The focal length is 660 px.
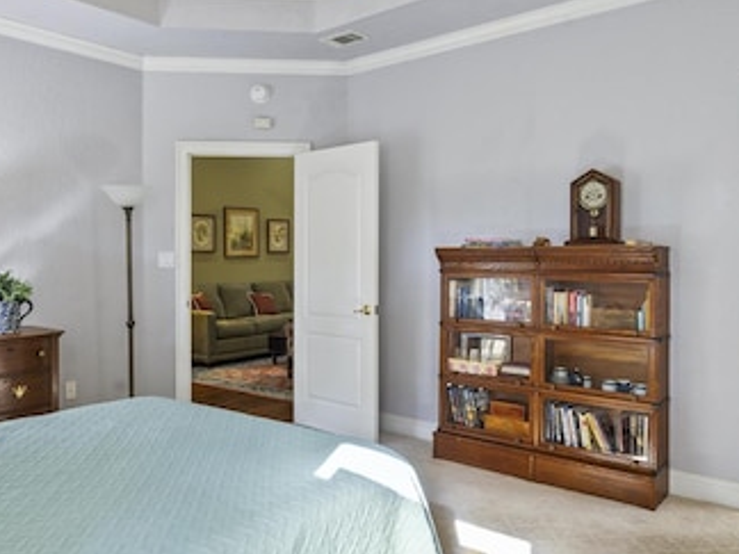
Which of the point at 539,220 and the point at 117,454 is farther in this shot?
the point at 539,220

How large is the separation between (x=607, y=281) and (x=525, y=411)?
2.91ft

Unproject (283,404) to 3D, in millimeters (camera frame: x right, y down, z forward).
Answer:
(-709, 1048, 5561)

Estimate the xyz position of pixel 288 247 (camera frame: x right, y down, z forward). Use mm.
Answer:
(-1154, -445, 9432)

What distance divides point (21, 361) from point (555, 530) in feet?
9.43

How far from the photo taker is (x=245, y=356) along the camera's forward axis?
7751mm

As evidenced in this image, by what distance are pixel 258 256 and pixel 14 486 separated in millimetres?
7272

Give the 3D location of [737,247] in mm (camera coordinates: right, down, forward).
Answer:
(1855, -156, 3310)

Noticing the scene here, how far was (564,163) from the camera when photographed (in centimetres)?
390

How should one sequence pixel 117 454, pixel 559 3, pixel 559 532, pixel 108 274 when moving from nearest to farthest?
pixel 117 454, pixel 559 532, pixel 559 3, pixel 108 274

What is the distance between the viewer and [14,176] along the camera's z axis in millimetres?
4065

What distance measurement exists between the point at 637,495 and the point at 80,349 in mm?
3503

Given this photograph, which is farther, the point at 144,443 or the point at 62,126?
the point at 62,126

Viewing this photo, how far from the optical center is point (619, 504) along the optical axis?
11.1ft

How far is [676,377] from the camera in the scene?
3.54 meters

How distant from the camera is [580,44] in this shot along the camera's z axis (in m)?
3.79

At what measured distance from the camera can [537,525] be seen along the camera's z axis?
3140mm

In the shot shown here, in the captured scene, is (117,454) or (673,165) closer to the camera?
(117,454)

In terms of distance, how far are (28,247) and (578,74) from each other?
11.6 feet

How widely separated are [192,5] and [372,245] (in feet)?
6.26

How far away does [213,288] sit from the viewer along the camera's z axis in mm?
8184

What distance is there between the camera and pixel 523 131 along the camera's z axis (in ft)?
13.3

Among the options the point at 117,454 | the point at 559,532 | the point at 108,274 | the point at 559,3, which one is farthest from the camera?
the point at 108,274
